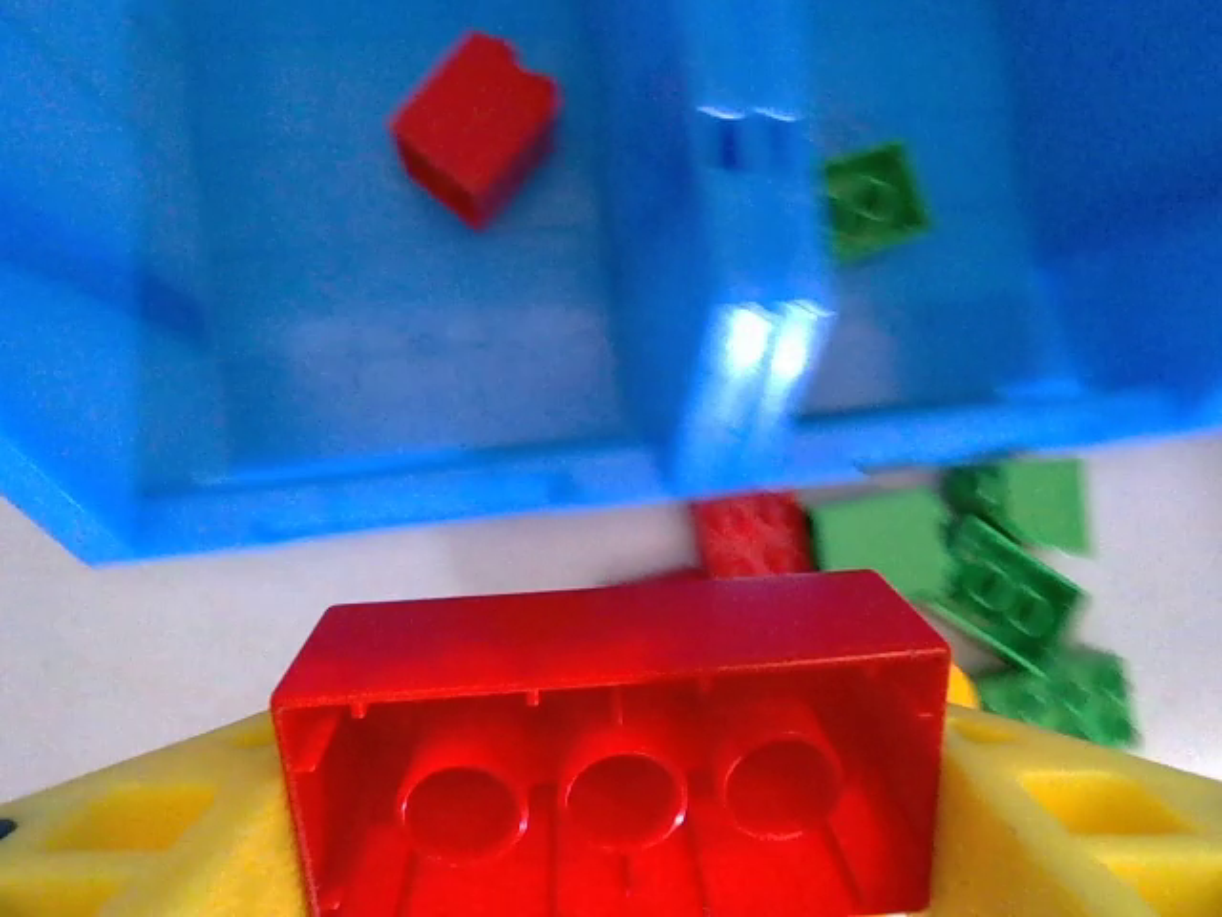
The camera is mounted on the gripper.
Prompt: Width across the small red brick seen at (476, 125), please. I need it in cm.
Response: 3.9 cm

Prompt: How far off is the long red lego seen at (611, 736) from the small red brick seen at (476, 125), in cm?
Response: 18.9 cm

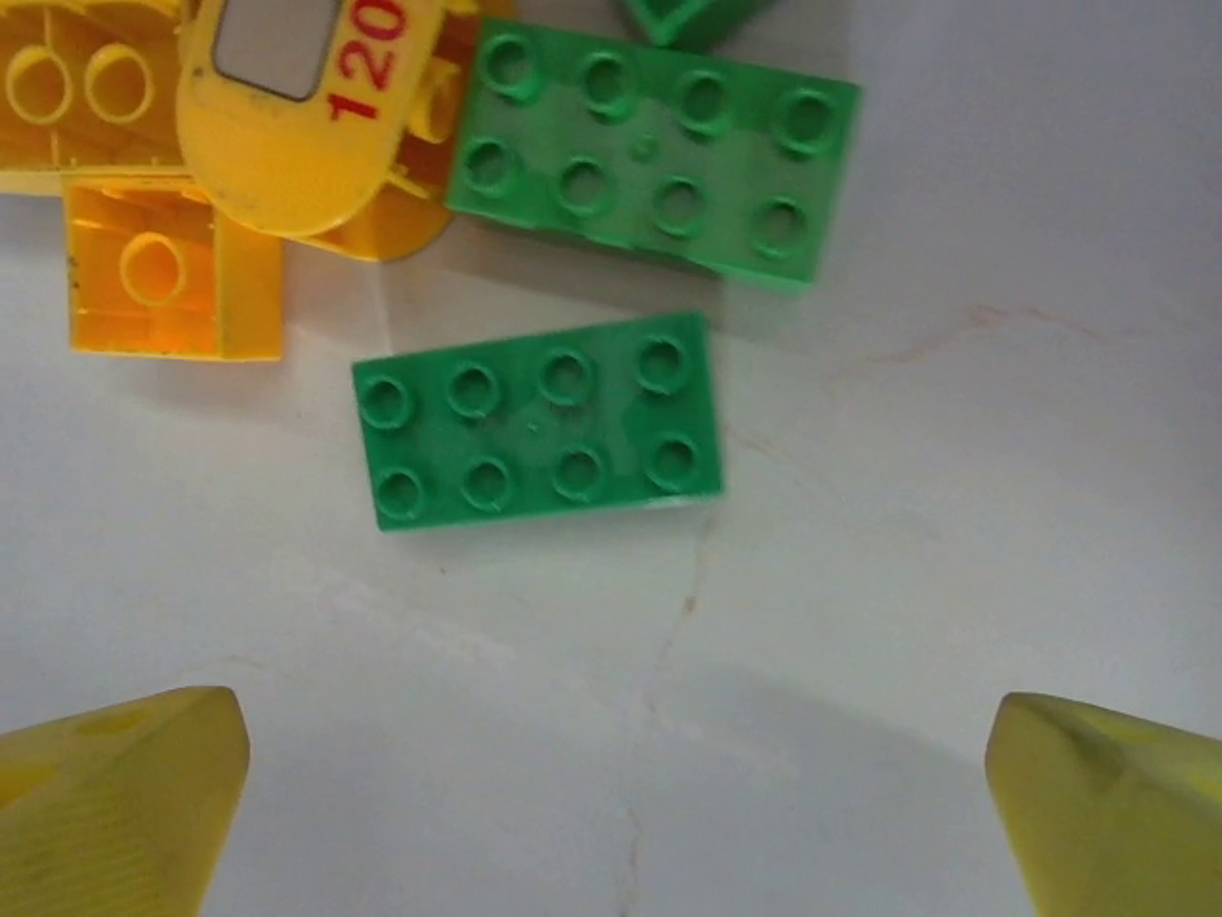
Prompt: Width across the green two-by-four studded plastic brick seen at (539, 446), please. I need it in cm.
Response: 3.0 cm

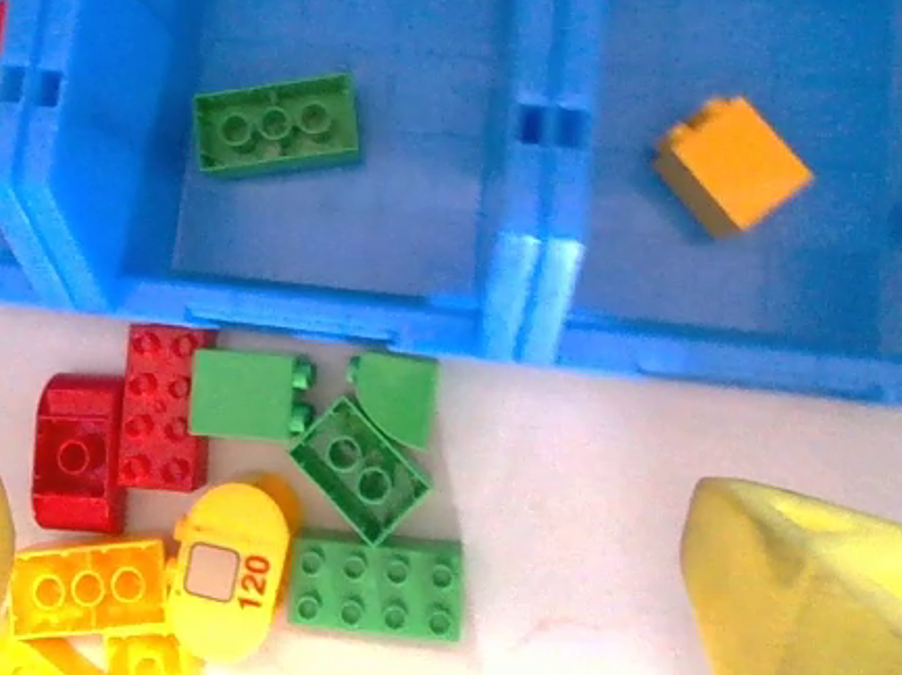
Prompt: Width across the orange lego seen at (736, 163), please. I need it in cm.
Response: 4.1 cm

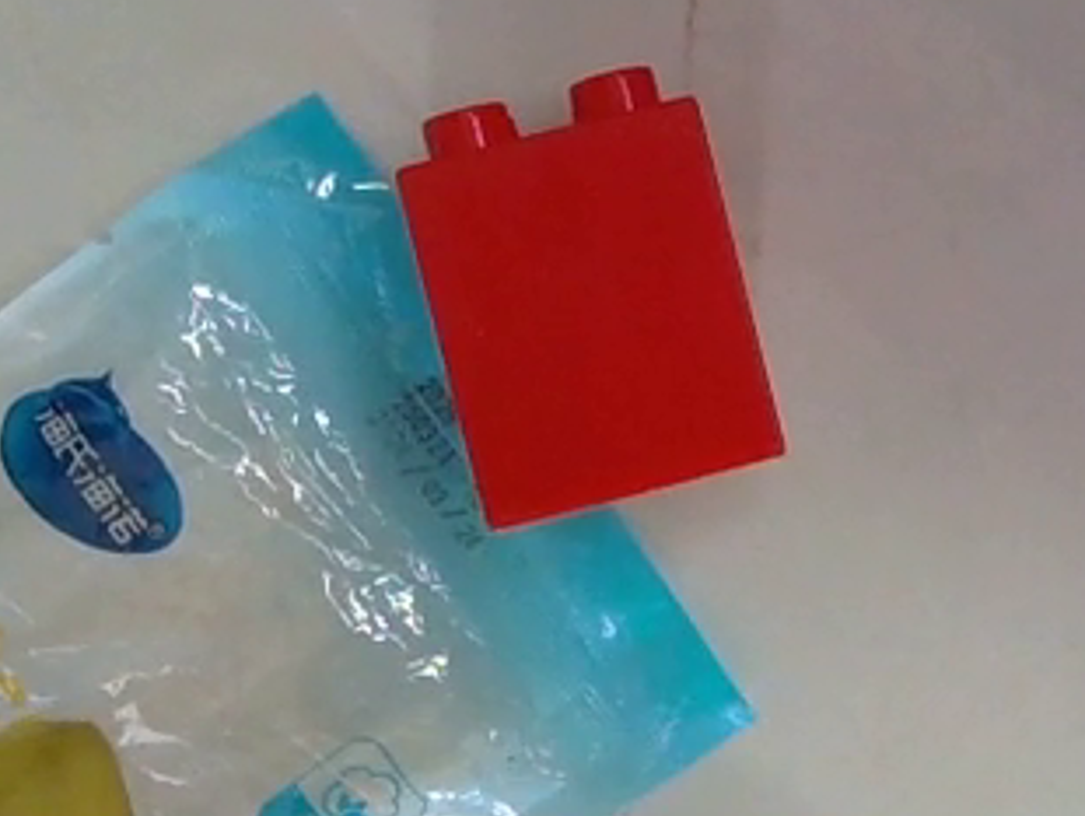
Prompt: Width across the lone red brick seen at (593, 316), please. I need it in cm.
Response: 3.3 cm

